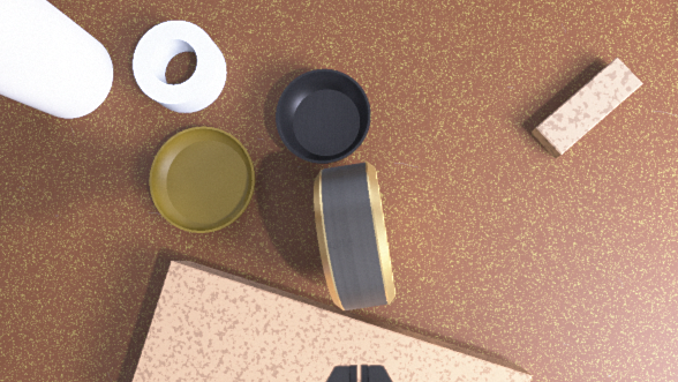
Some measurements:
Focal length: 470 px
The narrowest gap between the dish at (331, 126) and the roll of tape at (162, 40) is 4.8 centimeters.
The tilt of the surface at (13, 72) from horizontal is 89 degrees.
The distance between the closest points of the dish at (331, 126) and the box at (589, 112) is 10.9 centimeters.
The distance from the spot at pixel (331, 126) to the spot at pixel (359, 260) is 12.3 centimeters.
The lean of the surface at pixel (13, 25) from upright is 0 degrees.
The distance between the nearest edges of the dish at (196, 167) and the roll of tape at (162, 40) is 1.6 centimeters.
